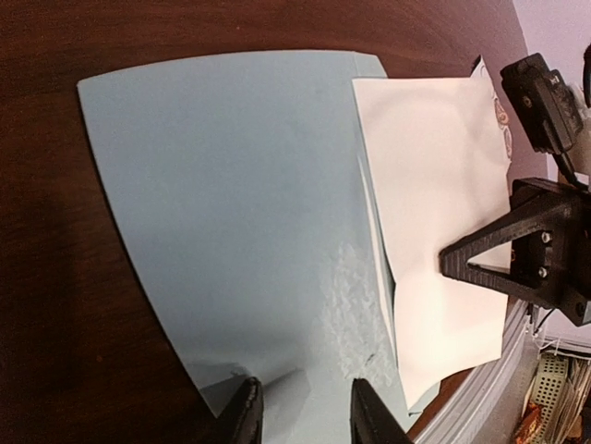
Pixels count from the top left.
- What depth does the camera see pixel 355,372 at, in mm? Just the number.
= 131
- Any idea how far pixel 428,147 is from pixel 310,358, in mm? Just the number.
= 114
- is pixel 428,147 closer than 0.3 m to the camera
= yep
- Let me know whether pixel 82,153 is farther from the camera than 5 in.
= nope
